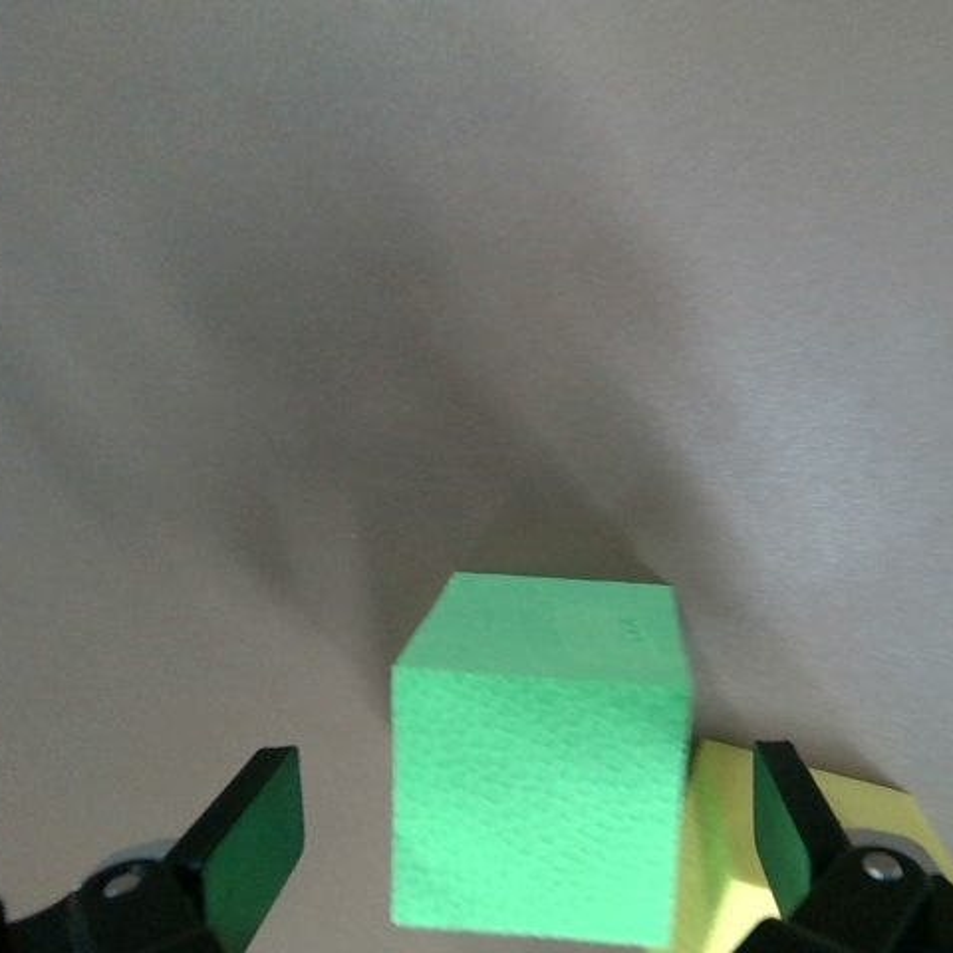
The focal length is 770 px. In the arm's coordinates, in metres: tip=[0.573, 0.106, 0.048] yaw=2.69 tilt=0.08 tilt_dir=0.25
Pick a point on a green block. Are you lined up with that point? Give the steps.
Green block: at (544, 773)
Spot straight below the gripper: (527, 759)
Offset right in the picture: about 0.004 m
Offset up in the picture: about 0.000 m
Picture right, in the arm's axes = (cos(yaw), sin(yaw)) = (cos(2.69), sin(2.69)) = (-0.900, 0.436)
Picture up, in the arm's axes = (-sin(yaw), cos(yaw)) = (-0.436, -0.900)
Move = offset right * picture right + offset up * picture up = 0.004 * (-0.900, 0.436) + 0.000 * (-0.436, -0.900) = (-0.004, 0.002) m
Goal = tip + move = (0.573, 0.106) + (-0.004, 0.002) = (0.569, 0.108) m
Length of the move = sqrt((-0.004)^2 + 0.002^2) = 0.004 m
Lined up (within 0.02 m)? 0.004 < 0.02, so yes
